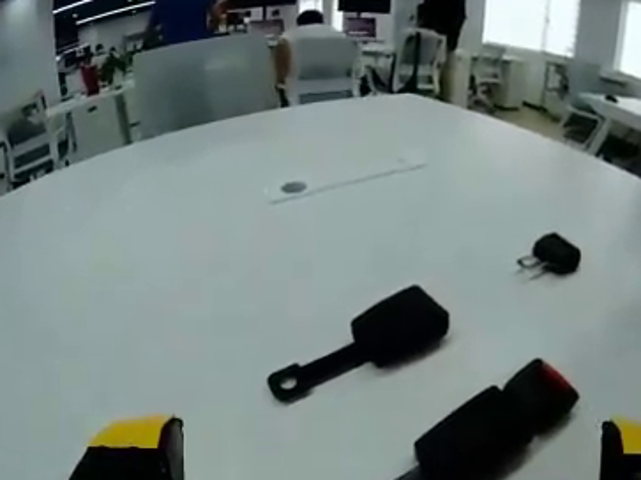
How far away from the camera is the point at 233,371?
29.5 centimetres

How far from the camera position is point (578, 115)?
1.880 metres

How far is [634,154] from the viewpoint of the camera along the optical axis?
1888 millimetres

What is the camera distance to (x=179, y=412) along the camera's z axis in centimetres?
26.1

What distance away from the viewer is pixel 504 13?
4.064 metres

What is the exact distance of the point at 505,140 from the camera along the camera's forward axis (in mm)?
768

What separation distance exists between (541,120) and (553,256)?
13.665ft

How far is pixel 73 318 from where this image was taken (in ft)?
1.171

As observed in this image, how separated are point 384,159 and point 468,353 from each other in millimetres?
456

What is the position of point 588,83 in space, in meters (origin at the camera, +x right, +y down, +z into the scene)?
(1.988, -1.234, 2.129)

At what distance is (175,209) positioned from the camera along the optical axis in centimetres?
55.7

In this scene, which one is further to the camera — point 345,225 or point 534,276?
point 345,225

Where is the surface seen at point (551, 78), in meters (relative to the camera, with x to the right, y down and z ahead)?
(2.790, -2.068, 3.690)

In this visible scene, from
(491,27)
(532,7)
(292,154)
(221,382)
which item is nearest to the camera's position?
(221,382)

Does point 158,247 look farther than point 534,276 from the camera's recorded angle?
Yes

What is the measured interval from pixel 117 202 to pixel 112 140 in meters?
2.504

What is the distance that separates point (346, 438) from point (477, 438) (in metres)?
0.091

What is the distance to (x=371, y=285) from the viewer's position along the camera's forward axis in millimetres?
376

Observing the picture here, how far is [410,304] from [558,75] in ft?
15.732

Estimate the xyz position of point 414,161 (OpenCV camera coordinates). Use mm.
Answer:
(169, -145, 660)

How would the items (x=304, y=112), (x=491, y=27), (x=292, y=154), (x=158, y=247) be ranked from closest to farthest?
1. (x=158, y=247)
2. (x=292, y=154)
3. (x=304, y=112)
4. (x=491, y=27)

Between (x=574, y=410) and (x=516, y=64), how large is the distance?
15.923ft

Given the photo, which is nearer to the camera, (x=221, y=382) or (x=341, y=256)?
(x=221, y=382)
